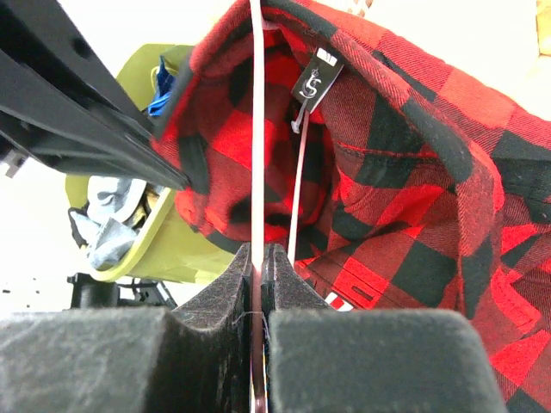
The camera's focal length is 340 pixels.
The camera's distance to the point at (365, 269) is greater than its distance to the point at (13, 87) by 4.7 inches.
In this image, the depth of the point at (363, 233) is roughly 9.8 inches.
From the look of it, the point at (172, 37) is 25.6 inches from the camera.
The Euclidean distance from the point at (230, 33) to the point at (13, 87) measures 3.6 inches.
The z-distance from the camera to the point at (161, 100) is 18.3 inches.
From the viewpoint of this photo, the point at (312, 366) is 1.2 inches away.
In camera coordinates, the point at (230, 33) has a depth of 6.0 inches.
